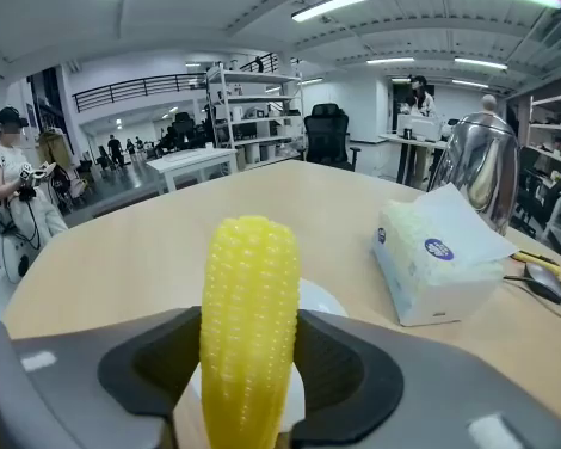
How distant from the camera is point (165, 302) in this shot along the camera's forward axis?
186 millimetres

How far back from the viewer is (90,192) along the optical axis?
2.445 m

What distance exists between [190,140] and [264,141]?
1.668 m

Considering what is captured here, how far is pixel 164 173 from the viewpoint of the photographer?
94.8cm

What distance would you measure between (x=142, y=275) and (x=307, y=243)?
26.6 cm

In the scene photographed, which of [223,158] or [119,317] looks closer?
[119,317]

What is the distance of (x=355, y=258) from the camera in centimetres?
25.1

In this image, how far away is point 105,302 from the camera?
17.1 centimetres

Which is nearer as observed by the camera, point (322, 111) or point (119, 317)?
point (119, 317)

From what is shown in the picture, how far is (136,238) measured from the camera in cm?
31.0

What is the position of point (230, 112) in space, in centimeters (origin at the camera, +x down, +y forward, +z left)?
(-193.3, 270.1, 80.3)

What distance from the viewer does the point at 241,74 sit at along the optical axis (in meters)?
2.394

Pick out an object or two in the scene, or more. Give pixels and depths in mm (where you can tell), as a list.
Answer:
- pale wooden table (143, 250): 276 mm
- round white plate (325, 300): 180 mm
- yellow corn cob (248, 315)

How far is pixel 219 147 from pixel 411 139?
3.063m

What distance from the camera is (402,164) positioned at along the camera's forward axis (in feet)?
6.114

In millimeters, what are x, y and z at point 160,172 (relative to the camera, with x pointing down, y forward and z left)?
(-326, 935, 736)

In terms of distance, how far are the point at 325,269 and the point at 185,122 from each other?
14.040ft

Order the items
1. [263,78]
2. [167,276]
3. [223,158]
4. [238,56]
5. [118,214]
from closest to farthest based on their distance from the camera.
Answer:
[167,276] → [118,214] → [223,158] → [263,78] → [238,56]
